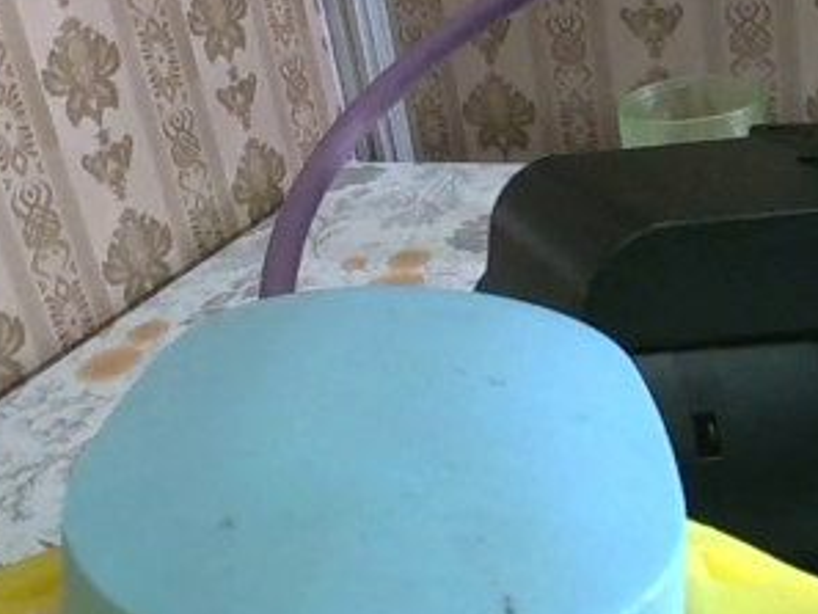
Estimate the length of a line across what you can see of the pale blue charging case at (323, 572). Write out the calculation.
True size ≈ 3.4 cm
Edges: (67, 572), (681, 572)
Size in the image = 681 - 67 = 614 px
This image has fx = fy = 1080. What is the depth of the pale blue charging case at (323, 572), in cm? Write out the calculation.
Depth = focal length × true size / size in the image = 1080 × 3.4 / 614 = 6.0 cm
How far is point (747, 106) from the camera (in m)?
0.606
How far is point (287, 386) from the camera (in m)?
0.074
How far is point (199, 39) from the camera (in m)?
0.803
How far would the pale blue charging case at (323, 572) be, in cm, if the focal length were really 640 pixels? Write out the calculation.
Depth = focal length × true size / size in the image = 640 × 3.4 / 614 = 3.5 cm
